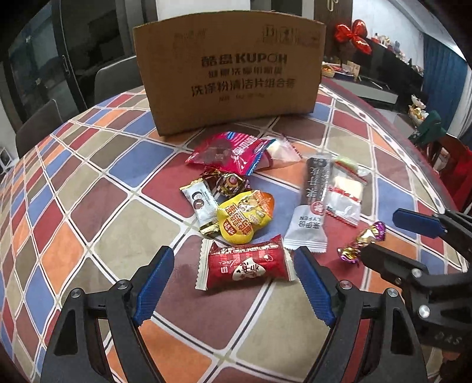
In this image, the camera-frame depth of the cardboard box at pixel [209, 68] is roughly 16 centimeters.
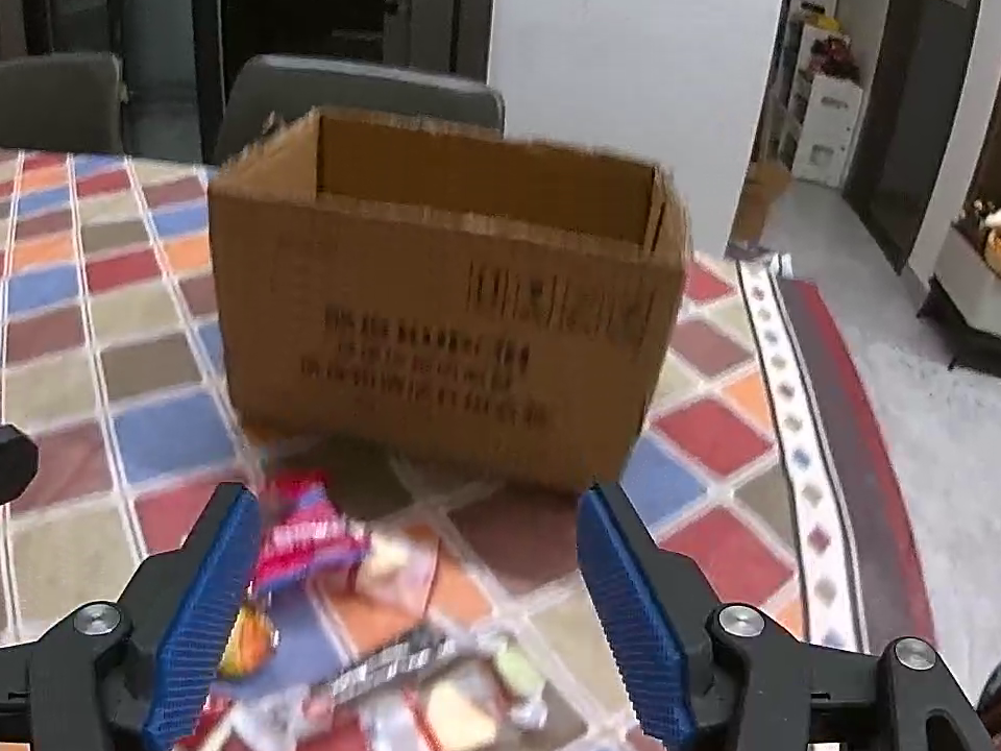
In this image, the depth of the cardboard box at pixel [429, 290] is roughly 29 centimeters.
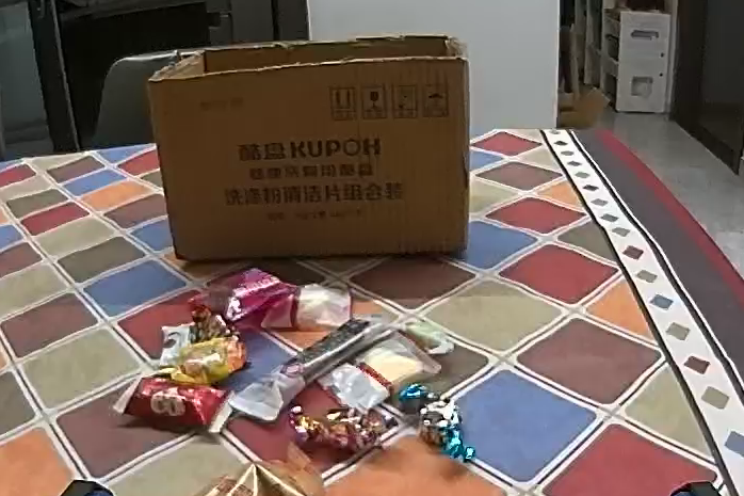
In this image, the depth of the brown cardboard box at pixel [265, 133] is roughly 45 centimeters.
